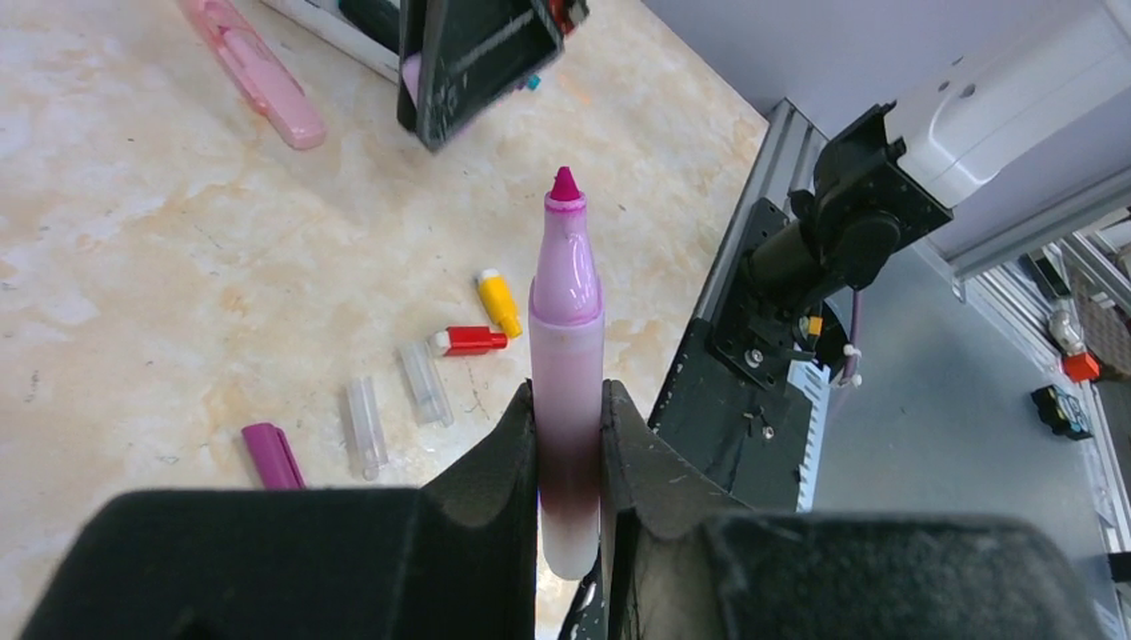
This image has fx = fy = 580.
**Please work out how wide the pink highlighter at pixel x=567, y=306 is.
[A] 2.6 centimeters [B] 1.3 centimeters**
[B]

